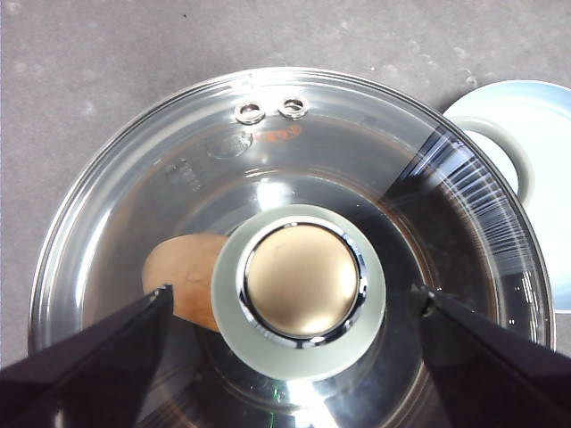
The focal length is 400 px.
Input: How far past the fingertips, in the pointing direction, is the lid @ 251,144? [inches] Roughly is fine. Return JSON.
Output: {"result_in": 5}
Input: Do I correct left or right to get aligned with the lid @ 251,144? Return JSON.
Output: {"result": "left"}
